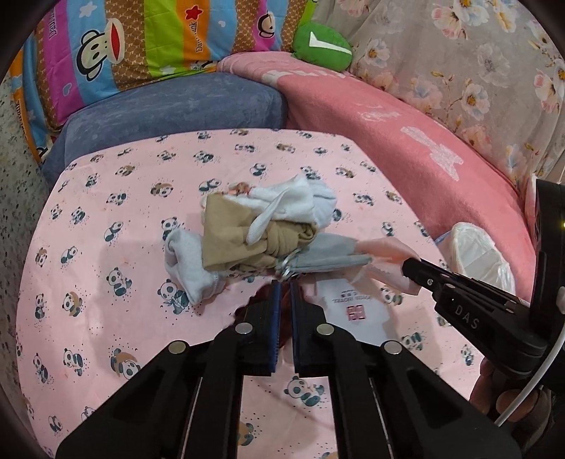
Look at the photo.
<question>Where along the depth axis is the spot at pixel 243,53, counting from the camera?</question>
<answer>28.8 inches.</answer>
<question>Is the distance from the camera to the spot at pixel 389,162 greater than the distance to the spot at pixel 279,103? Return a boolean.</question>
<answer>False</answer>
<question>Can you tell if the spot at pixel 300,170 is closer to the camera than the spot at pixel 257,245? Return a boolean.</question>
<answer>False</answer>
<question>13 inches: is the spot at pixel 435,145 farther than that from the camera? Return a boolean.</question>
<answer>True</answer>
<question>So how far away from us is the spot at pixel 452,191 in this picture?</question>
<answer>15.8 inches.</answer>
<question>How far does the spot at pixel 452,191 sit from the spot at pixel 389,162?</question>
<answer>7.1 inches.</answer>
